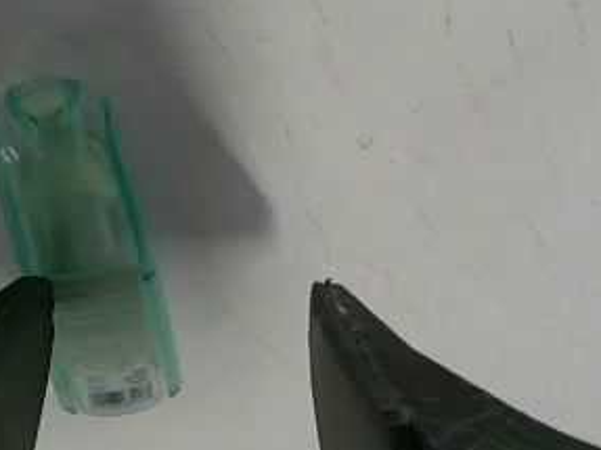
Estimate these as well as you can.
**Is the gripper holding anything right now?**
It doesn't appear to be holding anything, as its two dark fingers are apart, though the left one overlaps an object's edge in view.

**Estimate the camera's range to point [7, 80]. Use cm. Round it. Write numbers in words.**
thirteen centimetres

**If you measured straight from the spot located at [80, 262] to point [440, 239] with a ruler, what would you get? Use cm. Round it. Write numbers in words.**
eight centimetres

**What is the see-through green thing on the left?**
It looks like a small plastic case or holder with a rounded opening at one end, but I can't be sure exactly what it's for.

**Give me the depth of the spot located at [80, 262]. Use cm. Round it. Write numbers in words.**
fourteen centimetres

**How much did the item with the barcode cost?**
I can't tell its price from the photo.

